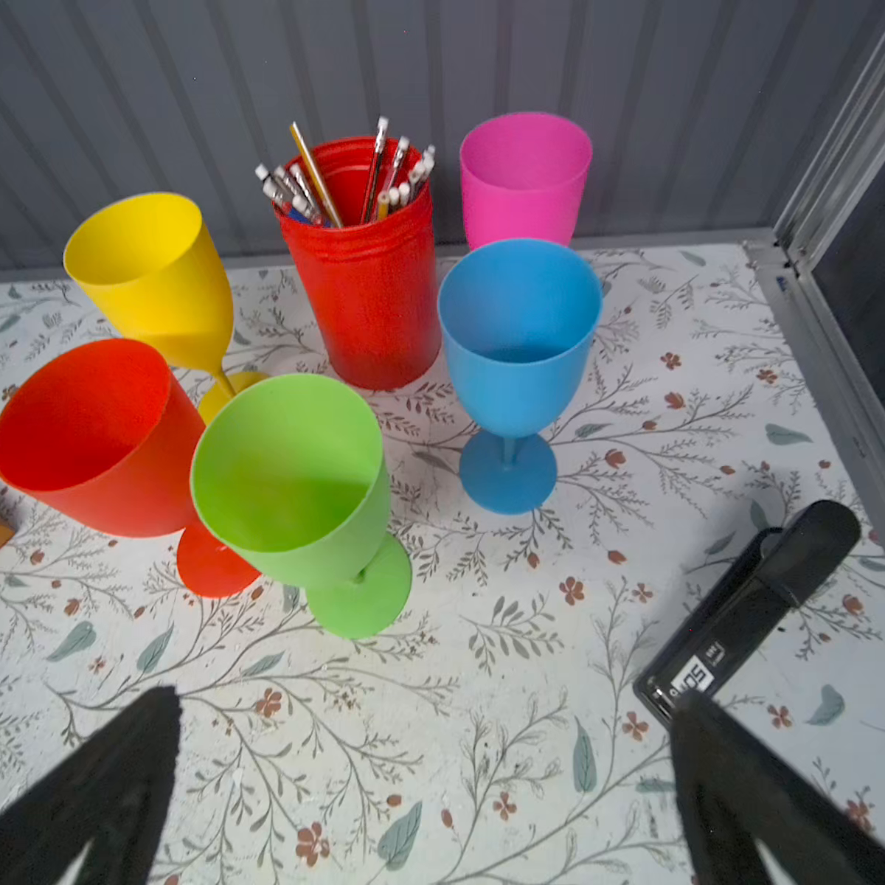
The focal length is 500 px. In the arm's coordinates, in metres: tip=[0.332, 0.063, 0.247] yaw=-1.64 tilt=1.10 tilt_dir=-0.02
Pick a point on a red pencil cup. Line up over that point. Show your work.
Red pencil cup: pixel (365, 265)
Spot straight below the gripper: (453, 786)
Offset right in the picture ~ -0.045 m
Offset up in the picture ~ 0.262 m
Picture right, in the arm's axes = (cos(yaw), sin(yaw)) = (cos(-1.64), sin(-1.64)) = (-0.069, -0.998)
Picture up, in the arm's axes = (-sin(yaw), cos(yaw)) = (0.998, -0.069)
Move = offset right * picture right + offset up * picture up = -0.045 * (-0.069, -0.998) + 0.262 * (0.998, -0.069) = (0.265, 0.027) m
Goal = tip + move = (0.332, 0.063) + (0.265, 0.027) = (0.597, 0.090) m
Distance to move = sqrt(0.265**2 + 0.027**2) = 0.266 m
Lined up already (within 0.02 m)? 0.266 >= 0.02, so no
